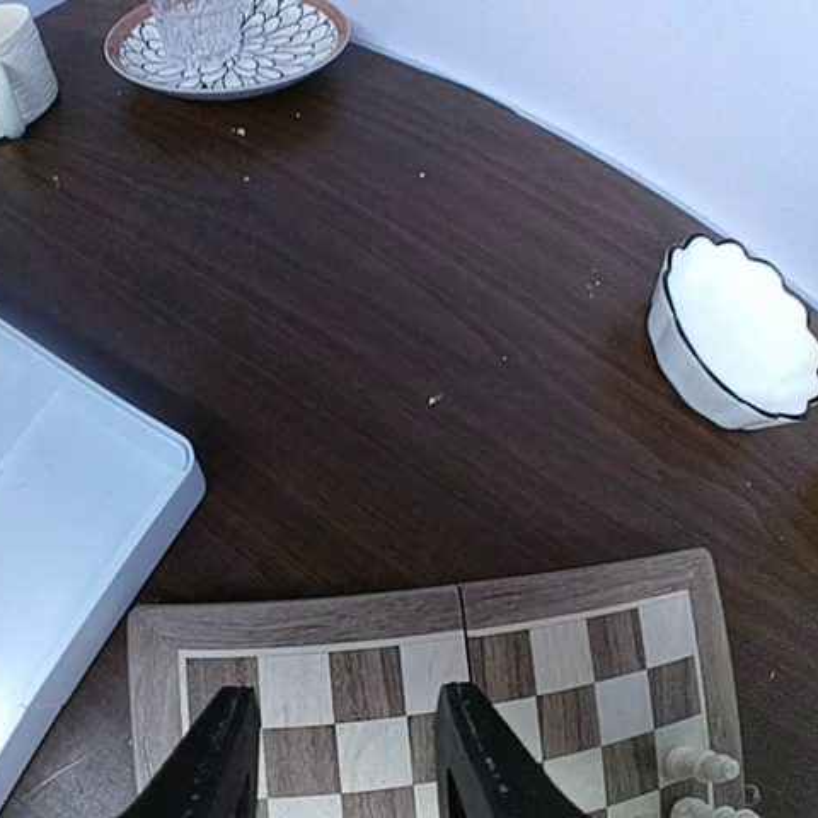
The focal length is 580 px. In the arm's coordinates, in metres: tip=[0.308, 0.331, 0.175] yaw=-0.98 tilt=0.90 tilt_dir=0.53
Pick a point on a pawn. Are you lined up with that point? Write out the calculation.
Pawn: pixel (714, 767)
Spot straight below the gripper: (325, 699)
Gap right in the picture ≈ 0.161 m
Gap up in the picture ≈ -0.049 m
Picture right, in the arm's axes = (cos(yaw), sin(yaw)) = (cos(-0.98), sin(-0.98)) = (0.557, -0.830)
Picture up, in the arm's axes = (-sin(yaw), cos(yaw)) = (0.830, 0.557)
Move = gap right × picture right + gap up × picture up = 0.161 × (0.557, -0.830) + (-0.049) × (0.830, 0.557) = (0.049, -0.161) m
New position = tip + move = (0.308, 0.331) + (0.049, -0.161) = (0.357, 0.170) m
Length of the move = √(0.049² + (-0.161)²) = 0.168 m
Lined up (within 0.02 m)? 0.168 ≥ 0.02, so no
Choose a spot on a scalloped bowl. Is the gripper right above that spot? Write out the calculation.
Scalloped bowl: pixel (737, 348)
Spot straight below the gripper: (325, 699)
Gap right in the picture ≈ 0.285 m
Gap up in the picture ≈ 0.194 m
Picture right, in the arm's axes = (cos(yaw), sin(yaw)) = (cos(-0.98), sin(-0.98)) = (0.557, -0.830)
Picture up, in the arm's axes = (-sin(yaw), cos(yaw)) = (0.830, 0.557)
Move = gap right × picture right + gap up × picture up = 0.285 × (0.557, -0.830) + 0.194 × (0.830, 0.557) = (0.320, -0.128) m
New position = tip + move = (0.308, 0.331) + (0.320, -0.128) = (0.628, 0.203) m
Length of the move = √(0.320² + (-0.128)²) = 0.345 m
Lined up (within 0.02 m)? 0.345 ≥ 0.02, so no
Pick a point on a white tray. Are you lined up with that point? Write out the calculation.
White tray: pixel (7, 501)
Spot straight below the gripper: (325, 699)
Gap right in the picture ≈ -0.162 m
Gap up in the picture ≈ 0.085 m
Picture right, in the arm's axes = (cos(yaw), sin(yaw)) = (cos(-0.98), sin(-0.98)) = (0.557, -0.830)
Picture up, in the arm's axes = (-sin(yaw), cos(yaw)) = (0.830, 0.557)
Move = gap right × picture right + gap up × picture up = -0.162 × (0.557, -0.830) + 0.085 × (0.830, 0.557) = (-0.020, 0.182) m
New position = tip + move = (0.308, 0.331) + (-0.020, 0.182) = (0.288, 0.513) m
Length of the move = √((-0.020)² + 0.182²) = 0.183 m
Lined up (within 0.02 m)? 0.183 ≥ 0.02, so no
